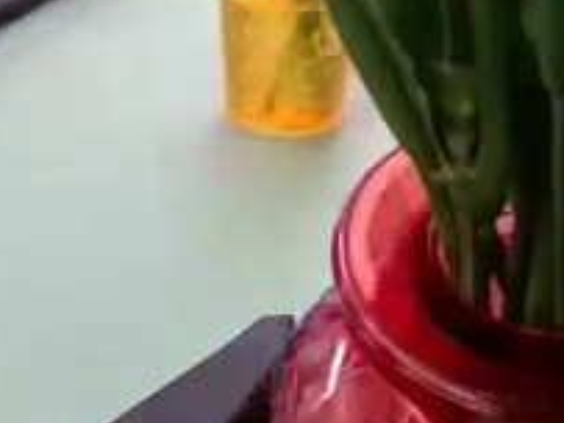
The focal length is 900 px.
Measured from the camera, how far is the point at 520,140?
0.063 meters

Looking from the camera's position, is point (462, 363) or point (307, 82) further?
point (307, 82)

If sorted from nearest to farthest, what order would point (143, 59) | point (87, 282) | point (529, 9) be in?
point (529, 9)
point (87, 282)
point (143, 59)

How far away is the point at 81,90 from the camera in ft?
1.622

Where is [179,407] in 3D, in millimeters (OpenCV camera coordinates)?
(-9, 18, 83)

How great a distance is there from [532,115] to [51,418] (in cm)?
25.6

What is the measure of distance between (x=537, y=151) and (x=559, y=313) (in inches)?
0.54

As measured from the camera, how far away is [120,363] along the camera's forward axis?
31.8 cm

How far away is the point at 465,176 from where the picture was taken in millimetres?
67

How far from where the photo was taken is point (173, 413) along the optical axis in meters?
0.082

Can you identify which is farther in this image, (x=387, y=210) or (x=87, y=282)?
(x=87, y=282)

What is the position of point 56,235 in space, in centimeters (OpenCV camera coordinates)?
(-8.7, 0.9, 37.9)

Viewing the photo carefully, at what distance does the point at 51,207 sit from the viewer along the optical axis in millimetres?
397

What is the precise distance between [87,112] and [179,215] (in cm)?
10.5

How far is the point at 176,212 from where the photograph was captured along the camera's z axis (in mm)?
400

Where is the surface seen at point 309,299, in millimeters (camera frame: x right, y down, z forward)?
(12, 34, 354)

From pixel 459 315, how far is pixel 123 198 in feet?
1.131

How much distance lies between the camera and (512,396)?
67 mm

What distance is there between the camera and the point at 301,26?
44.3 cm

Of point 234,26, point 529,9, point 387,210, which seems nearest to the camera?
point 529,9

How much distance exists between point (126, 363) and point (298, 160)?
0.166 metres

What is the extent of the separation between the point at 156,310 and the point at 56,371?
0.044 metres

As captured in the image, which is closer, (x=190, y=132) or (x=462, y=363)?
(x=462, y=363)
